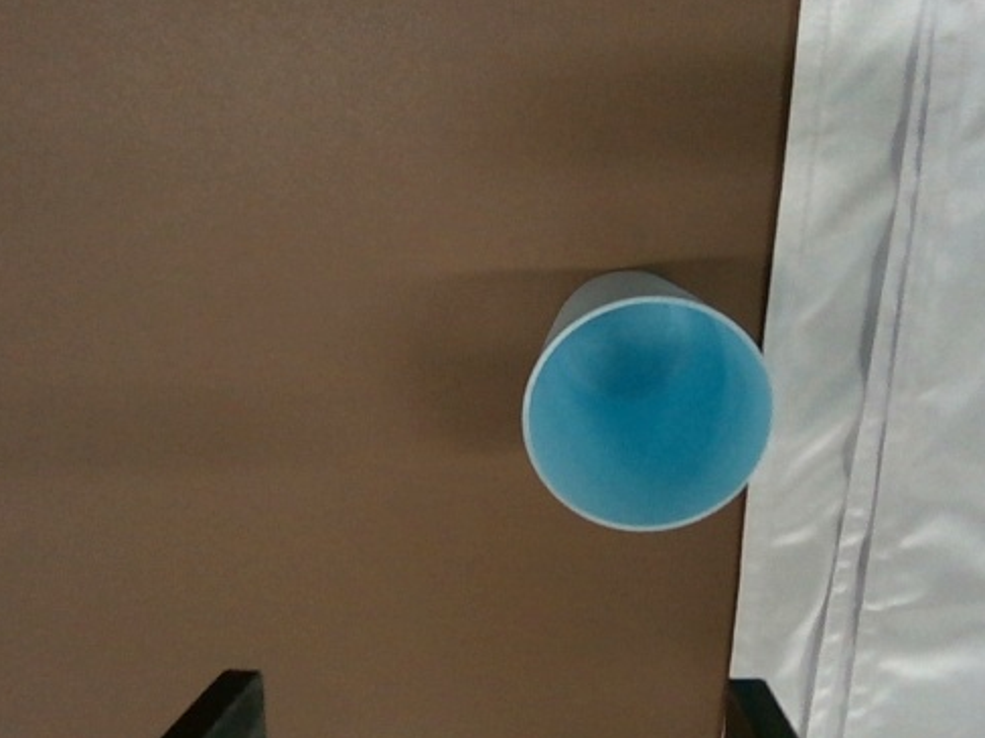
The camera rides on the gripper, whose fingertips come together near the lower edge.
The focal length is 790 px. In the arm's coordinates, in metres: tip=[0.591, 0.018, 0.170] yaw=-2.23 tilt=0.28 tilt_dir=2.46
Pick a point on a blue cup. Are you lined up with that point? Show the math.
Blue cup: pixel (649, 398)
Going straight down, the gripper lands at: (521, 419)
Gap right in the picture: about 0.053 m
Gap up in the picture: about 0.010 m
Picture right, in the arm's axes = (cos(yaw), sin(yaw)) = (cos(-2.23), sin(-2.23)) = (-0.612, -0.790)
Picture up, in the arm's axes = (-sin(yaw), cos(yaw)) = (0.790, -0.612)
Move = gap right * picture right + gap up * picture up = 0.053 * (-0.612, -0.790) + 0.010 * (0.790, -0.612) = (-0.025, -0.048) m
Goal = tip + move = (0.591, 0.018) + (-0.025, -0.048) = (0.566, -0.030) m
Distance to move = sqrt((-0.025)^2 + (-0.048)^2) = 0.054 m
Lined up (within 0.02 m)? 0.054 >= 0.02, so no
